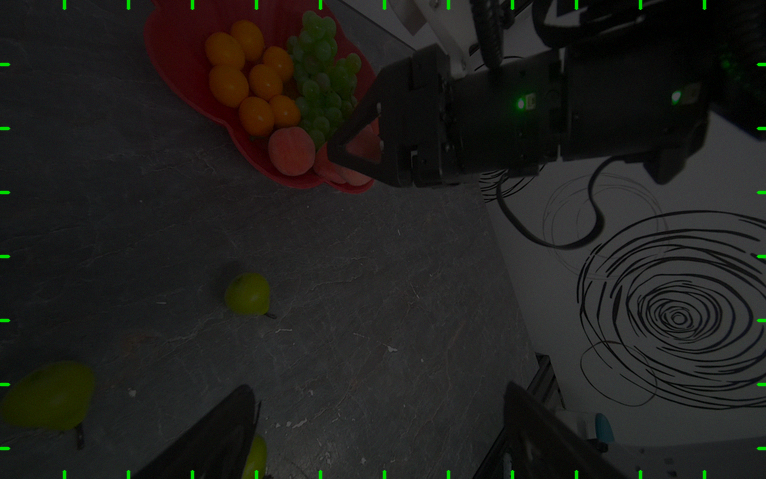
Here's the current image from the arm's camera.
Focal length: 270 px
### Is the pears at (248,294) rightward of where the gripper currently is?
no

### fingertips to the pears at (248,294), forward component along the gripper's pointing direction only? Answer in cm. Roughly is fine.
11

